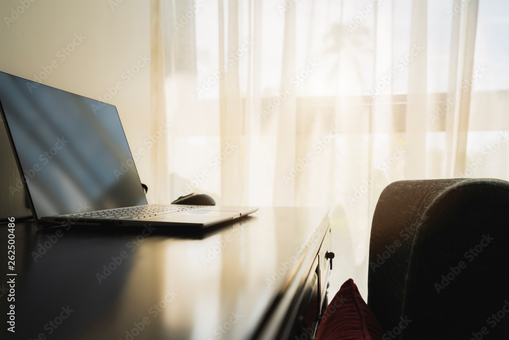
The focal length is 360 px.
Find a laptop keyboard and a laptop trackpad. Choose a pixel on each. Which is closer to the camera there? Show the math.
Laptop keyboard: pixel (135, 211), depth ≈ 46.4 cm
Laptop trackpad: pixel (195, 216), depth ≈ 42.1 cm
Compare the depths: 42.1 < 46.4
Closer: laptop trackpad
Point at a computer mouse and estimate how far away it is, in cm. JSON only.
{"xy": [195, 200], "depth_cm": 65.5}
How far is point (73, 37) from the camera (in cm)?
63.4
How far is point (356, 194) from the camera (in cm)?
91.5
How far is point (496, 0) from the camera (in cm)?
84.8
